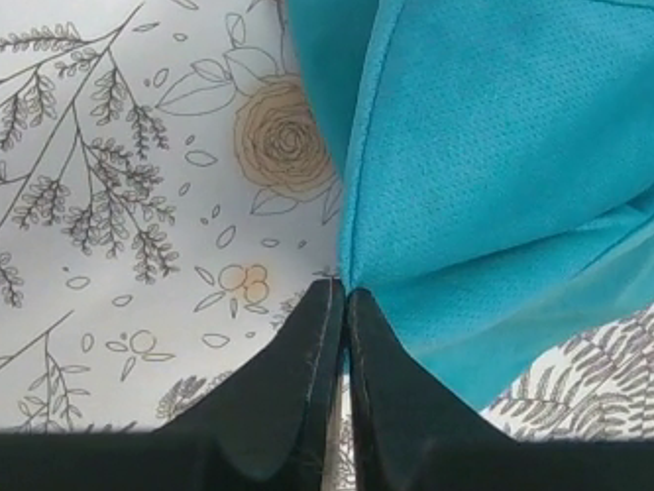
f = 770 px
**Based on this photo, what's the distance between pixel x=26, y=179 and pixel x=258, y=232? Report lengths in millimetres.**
75

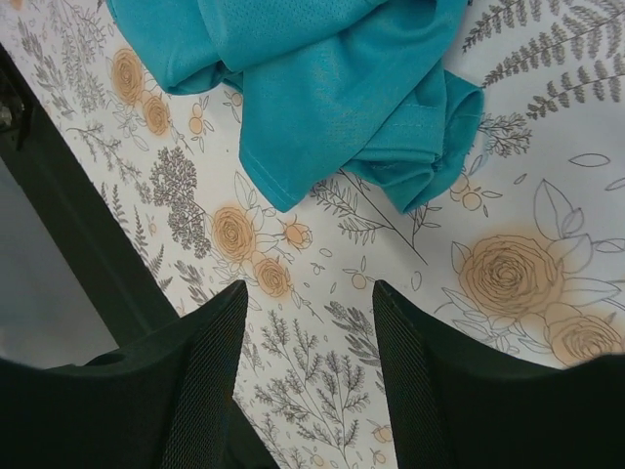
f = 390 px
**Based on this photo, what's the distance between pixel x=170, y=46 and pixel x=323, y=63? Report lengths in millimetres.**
69

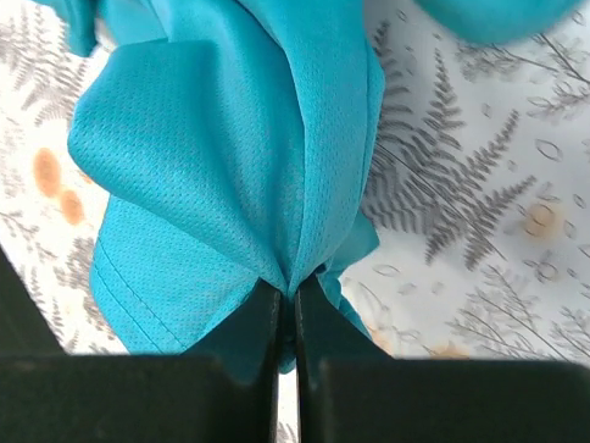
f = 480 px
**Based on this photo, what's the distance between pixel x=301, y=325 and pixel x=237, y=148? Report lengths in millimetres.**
52

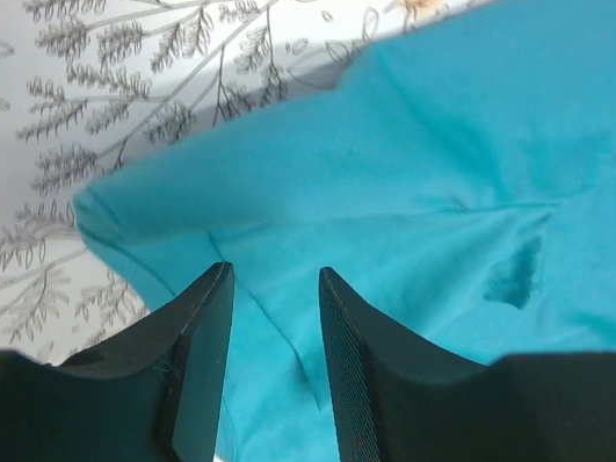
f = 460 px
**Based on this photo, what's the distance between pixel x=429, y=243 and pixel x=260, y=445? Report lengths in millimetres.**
148

